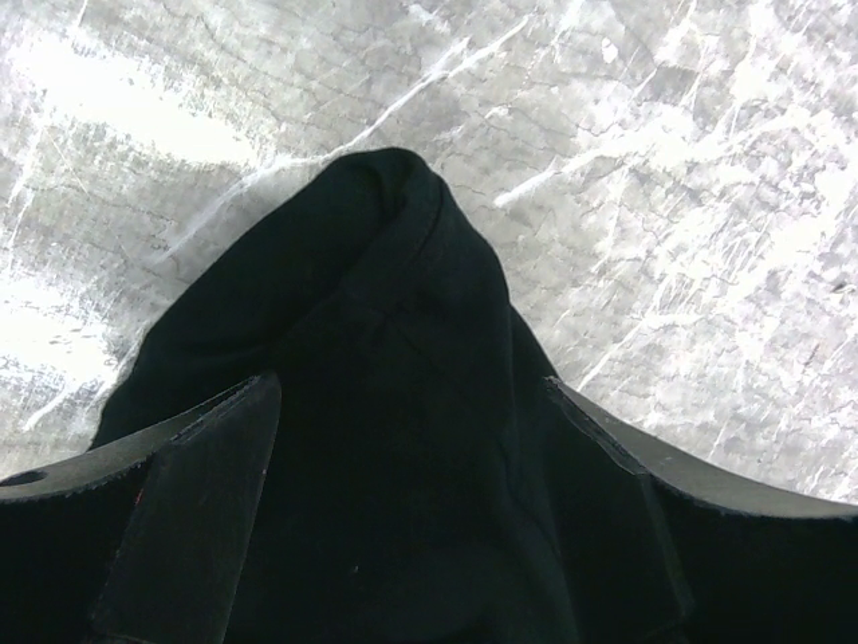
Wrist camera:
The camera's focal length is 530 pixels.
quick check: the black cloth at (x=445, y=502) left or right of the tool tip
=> Right for the black cloth at (x=445, y=502).
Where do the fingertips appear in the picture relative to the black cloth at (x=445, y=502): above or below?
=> In the picture, the fingertips are above the black cloth at (x=445, y=502).
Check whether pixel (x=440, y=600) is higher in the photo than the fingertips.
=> No.
